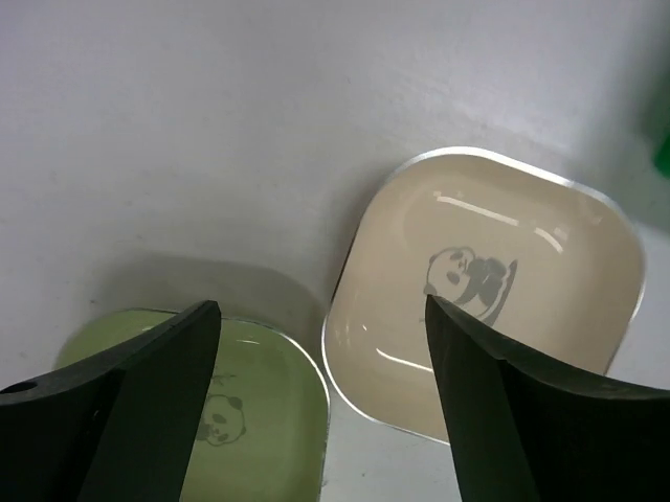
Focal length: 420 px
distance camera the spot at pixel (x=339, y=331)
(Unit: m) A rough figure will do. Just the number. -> 0.24
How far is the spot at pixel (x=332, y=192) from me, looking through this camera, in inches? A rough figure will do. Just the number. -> 9
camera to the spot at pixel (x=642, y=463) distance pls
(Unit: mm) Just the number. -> 48
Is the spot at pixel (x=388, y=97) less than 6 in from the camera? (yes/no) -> no
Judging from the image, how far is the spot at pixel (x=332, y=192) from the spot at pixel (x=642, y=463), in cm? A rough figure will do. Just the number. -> 19
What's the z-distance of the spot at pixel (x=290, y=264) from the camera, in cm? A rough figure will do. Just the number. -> 23
